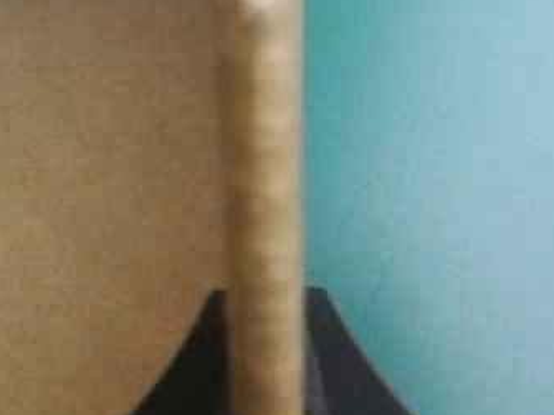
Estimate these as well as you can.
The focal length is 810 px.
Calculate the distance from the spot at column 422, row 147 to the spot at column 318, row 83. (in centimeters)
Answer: Around 5.9 centimeters.
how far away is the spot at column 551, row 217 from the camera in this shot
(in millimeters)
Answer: Around 348 millimeters.
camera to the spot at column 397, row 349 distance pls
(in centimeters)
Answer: Around 34.6 centimeters.
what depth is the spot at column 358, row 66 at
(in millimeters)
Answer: Around 384 millimeters.
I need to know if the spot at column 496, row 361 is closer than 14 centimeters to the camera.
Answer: No.
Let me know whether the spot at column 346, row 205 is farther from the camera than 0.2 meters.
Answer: Yes.
